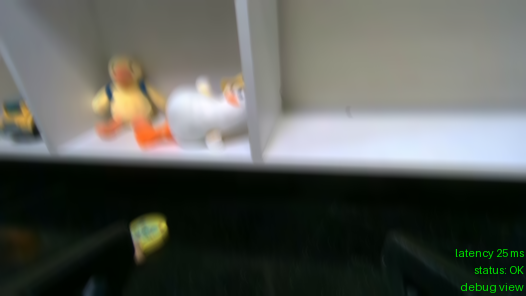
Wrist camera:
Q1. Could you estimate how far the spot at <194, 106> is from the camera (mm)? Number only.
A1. 334

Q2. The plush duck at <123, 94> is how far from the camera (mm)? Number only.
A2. 434

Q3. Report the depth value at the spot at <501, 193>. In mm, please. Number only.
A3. 356

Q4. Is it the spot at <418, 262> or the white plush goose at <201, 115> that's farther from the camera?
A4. white plush goose at <201, 115>

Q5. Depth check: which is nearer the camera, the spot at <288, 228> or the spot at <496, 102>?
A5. spot at <288, 228>

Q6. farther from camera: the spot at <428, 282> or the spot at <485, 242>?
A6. spot at <485, 242>

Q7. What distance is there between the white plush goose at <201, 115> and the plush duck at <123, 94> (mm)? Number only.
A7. 188

